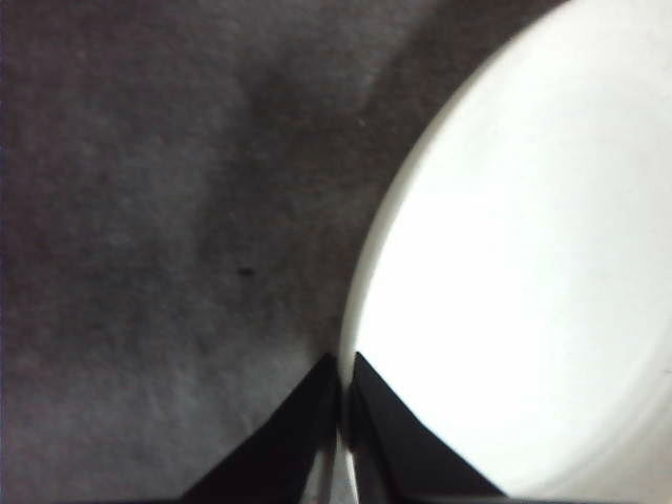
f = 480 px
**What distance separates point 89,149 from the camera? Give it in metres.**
0.099 metres

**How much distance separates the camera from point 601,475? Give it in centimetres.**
20.5 centimetres

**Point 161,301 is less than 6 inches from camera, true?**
Yes

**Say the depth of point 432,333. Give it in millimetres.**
151 millimetres

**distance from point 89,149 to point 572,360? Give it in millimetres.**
182 millimetres

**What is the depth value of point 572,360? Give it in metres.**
0.190 metres

